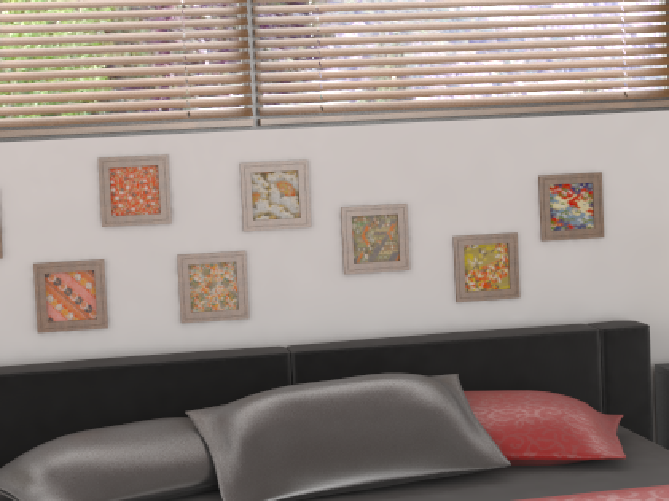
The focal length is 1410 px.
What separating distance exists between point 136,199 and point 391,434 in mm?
1130

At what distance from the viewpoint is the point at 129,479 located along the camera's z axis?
3.33 metres

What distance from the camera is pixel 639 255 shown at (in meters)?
4.36

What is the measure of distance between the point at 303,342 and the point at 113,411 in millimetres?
612

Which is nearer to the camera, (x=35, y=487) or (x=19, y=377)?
(x=35, y=487)

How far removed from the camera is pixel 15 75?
4.27m

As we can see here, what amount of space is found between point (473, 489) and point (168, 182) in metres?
1.32

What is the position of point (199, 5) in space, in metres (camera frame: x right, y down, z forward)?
(-0.42, -0.77, 4.41)

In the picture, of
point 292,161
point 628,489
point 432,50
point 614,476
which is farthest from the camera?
point 432,50

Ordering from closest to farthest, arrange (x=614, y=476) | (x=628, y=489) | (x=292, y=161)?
(x=628, y=489) → (x=614, y=476) → (x=292, y=161)

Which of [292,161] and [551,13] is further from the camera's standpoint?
[551,13]

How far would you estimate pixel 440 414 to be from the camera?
11.5ft

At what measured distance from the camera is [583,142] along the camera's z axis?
431 centimetres

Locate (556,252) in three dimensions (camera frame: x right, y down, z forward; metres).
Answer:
(0.68, 0.00, 4.32)

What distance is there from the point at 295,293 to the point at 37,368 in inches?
30.8

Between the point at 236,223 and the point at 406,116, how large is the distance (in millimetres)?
707

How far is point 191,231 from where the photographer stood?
412 centimetres

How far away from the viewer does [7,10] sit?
4.24 metres

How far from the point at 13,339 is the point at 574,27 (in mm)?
2058

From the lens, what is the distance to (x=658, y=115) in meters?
4.35

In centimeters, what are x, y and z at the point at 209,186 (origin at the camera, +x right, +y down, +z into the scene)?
(-36, -19, 412)

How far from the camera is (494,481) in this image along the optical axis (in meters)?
3.45

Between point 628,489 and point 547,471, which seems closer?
point 628,489
